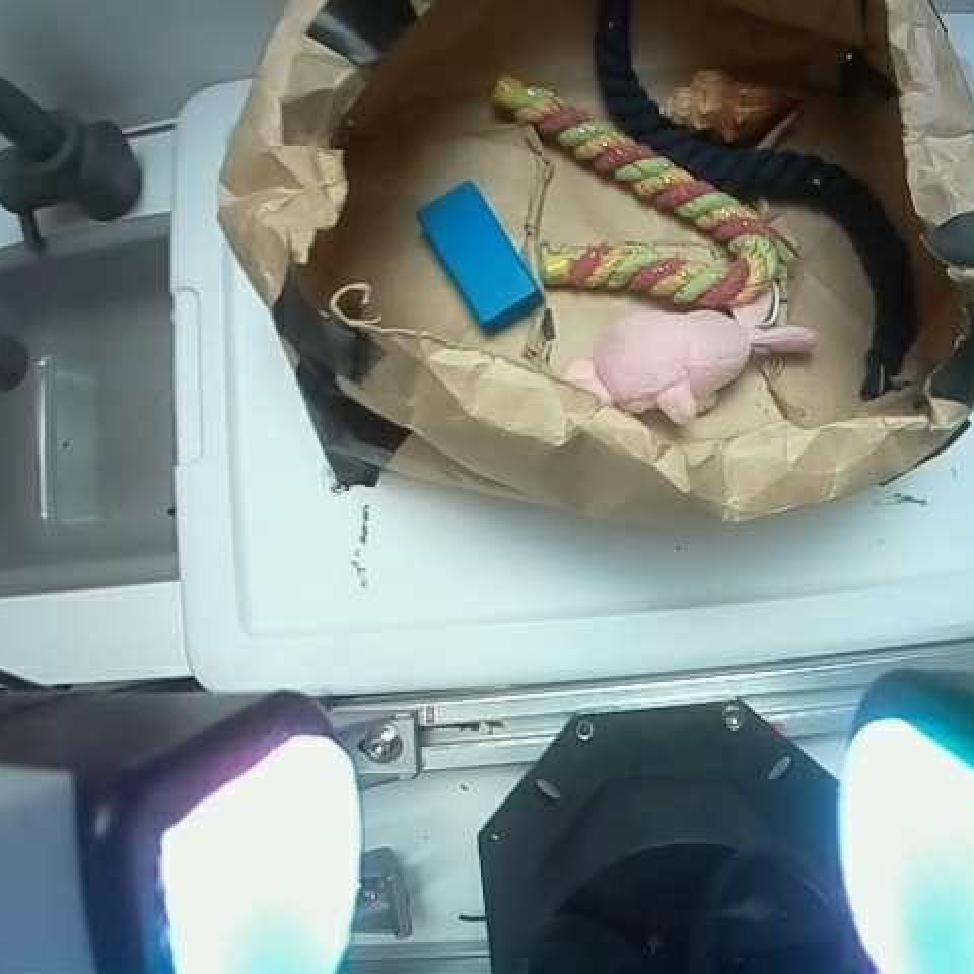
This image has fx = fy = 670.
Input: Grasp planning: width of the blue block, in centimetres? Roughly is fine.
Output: ~3 cm
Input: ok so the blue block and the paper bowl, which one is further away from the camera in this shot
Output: the blue block
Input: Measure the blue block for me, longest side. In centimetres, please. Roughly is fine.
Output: ~7 cm
